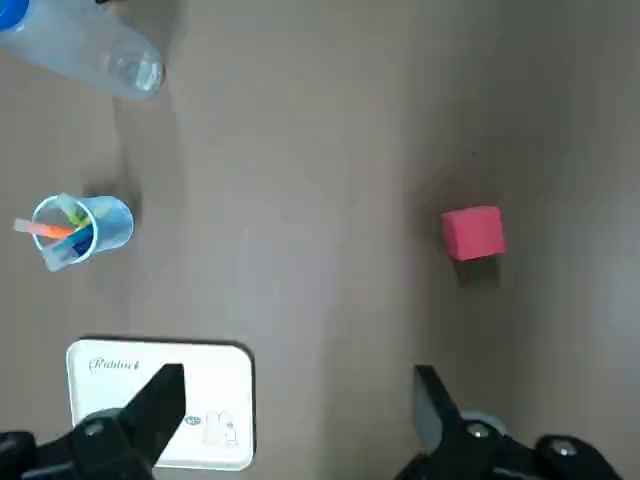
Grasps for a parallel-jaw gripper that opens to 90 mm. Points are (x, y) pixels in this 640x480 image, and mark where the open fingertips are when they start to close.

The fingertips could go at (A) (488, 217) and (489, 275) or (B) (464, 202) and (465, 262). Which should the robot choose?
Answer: B

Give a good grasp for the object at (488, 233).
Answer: [[473, 200], [475, 260]]

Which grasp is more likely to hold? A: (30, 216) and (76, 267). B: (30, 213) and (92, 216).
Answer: A

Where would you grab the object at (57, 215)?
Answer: [[41, 236], [82, 192]]

